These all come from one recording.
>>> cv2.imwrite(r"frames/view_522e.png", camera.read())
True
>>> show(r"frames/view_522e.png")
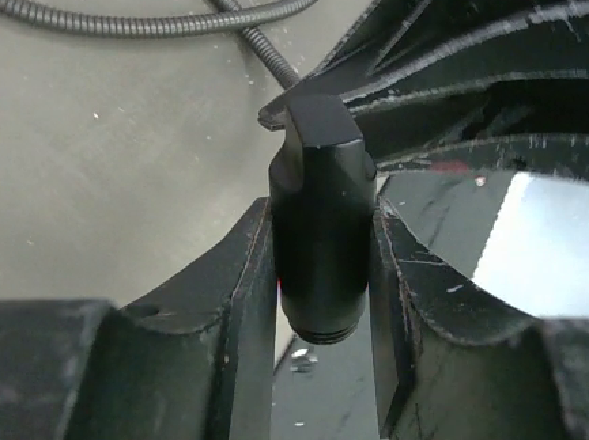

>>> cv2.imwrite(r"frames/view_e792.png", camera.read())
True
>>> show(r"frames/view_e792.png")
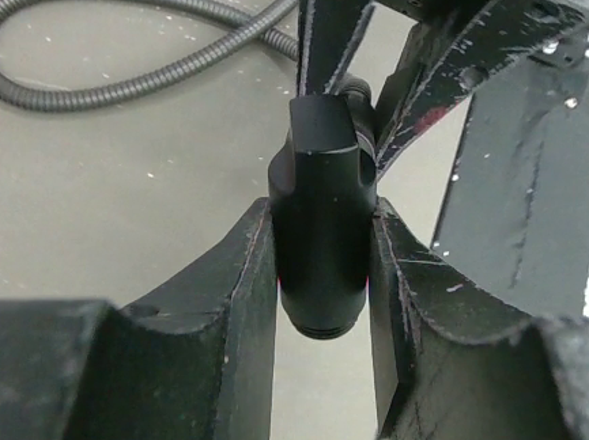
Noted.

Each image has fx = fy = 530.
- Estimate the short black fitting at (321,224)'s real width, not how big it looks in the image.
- The short black fitting at (321,224): about 22 mm.
